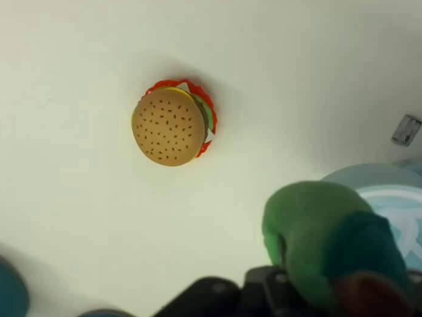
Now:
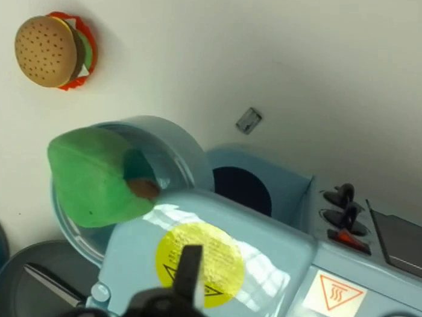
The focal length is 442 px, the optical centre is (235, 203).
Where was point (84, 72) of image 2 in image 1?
[209, 137]
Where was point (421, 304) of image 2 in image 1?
out of view
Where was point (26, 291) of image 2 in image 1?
out of view
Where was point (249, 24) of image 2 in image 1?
[384, 24]
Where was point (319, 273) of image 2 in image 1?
out of view
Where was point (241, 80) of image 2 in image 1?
[387, 89]
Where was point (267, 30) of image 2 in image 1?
[407, 24]
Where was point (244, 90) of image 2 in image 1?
[393, 99]
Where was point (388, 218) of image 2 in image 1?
out of view
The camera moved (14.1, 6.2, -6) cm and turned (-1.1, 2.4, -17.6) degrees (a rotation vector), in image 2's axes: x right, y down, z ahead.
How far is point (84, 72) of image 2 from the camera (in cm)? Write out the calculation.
Match in image 1: (209, 137)
Lens distortion: small
With the camera's turn undone = (209, 137) rotated by (1.1, -2.4, 17.6) degrees = (213, 121)
Parallax in x = 213 - 84 = 129 px
Pixels from centre = 213 - 235 = -22 px
Depth = (focal length * move right - pixels from centre * move ahead) / parallax = (442 * 14.1 - (-22) * (-6)) / 129 = (6232.2 - 132) / 129 = 6100.2 / 129 = 47.3 cm
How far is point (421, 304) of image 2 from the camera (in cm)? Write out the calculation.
Match in image 1: out of view, so can't triangulate
Estimated depth ≈ 29.4 cm
